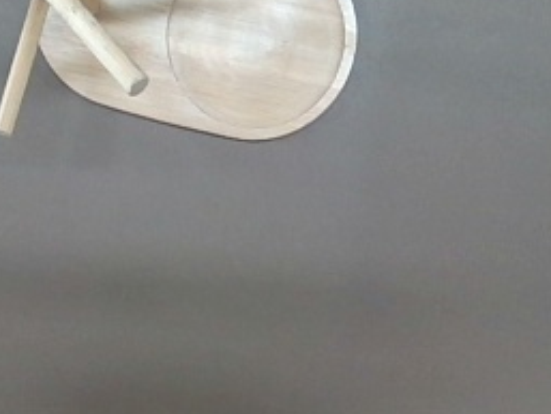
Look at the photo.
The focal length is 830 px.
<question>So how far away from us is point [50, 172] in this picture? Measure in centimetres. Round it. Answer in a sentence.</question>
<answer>The distance between the lens and point [50, 172] is 57 centimeters.</answer>
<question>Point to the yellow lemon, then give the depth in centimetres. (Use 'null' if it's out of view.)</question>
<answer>null</answer>
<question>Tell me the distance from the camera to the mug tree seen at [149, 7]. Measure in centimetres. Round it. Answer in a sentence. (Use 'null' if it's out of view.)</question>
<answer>In camera coordinates, the mug tree seen at [149, 7] has a depth of 55 centimeters.</answer>
